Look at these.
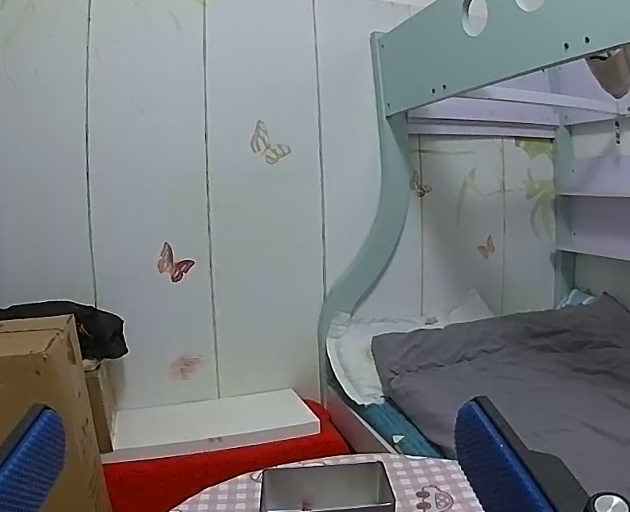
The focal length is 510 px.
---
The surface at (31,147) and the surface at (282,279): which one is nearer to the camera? The surface at (31,147).
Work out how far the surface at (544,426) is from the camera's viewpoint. 111 cm.
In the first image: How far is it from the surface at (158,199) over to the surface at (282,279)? 50 cm.
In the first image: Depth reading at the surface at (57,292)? 150 cm.
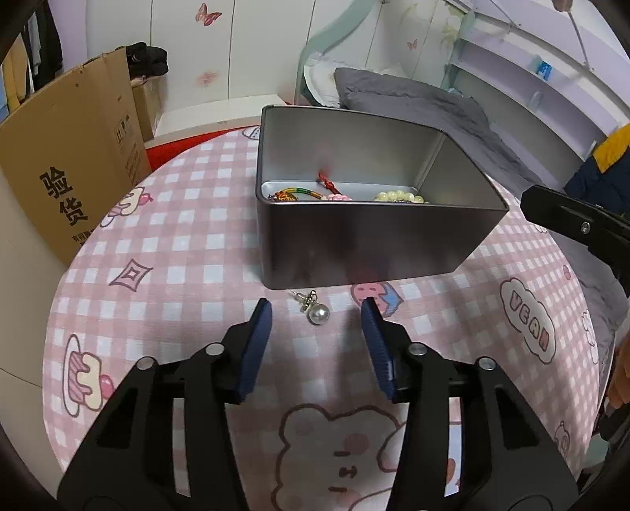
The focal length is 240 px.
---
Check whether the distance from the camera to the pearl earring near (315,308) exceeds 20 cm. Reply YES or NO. NO.
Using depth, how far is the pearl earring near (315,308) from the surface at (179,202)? 13 cm.
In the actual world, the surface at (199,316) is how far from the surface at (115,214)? 12 cm.
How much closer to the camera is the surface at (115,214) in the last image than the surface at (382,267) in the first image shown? 168 cm.
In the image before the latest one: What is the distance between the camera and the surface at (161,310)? 162 cm.
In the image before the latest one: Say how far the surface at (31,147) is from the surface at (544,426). 170 cm.
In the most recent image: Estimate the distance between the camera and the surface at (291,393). 10 cm.
